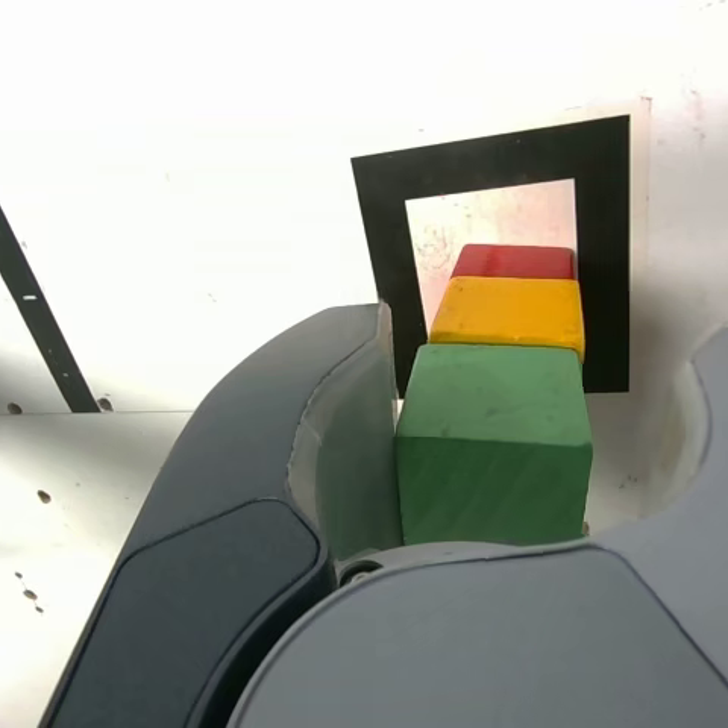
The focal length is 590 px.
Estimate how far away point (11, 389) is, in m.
0.327
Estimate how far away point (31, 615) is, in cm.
44.9
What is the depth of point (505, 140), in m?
0.205
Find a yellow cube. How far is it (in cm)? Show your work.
Position in the image: (517, 311)
Endpoints: (441, 303), (581, 320)
Size in the image = sqrt((581 - 441)**2 + (320 - 303)**2) = 141 px
Actual size ~ 3.9 cm
Depth = focal length * actual size / size in the image = 590 * 3.9 / 141 = 16.3 cm
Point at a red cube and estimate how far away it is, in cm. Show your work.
Position in the image: (487, 261)
Endpoints: (459, 260), (574, 262)
Size in the image = sqrt((574 - 459)**2 + (262 - 260)**2) = 115 px
Actual size ~ 4.0 cm
Depth = focal length * actual size / size in the image = 590 * 4.0 / 115 = 20.5 cm
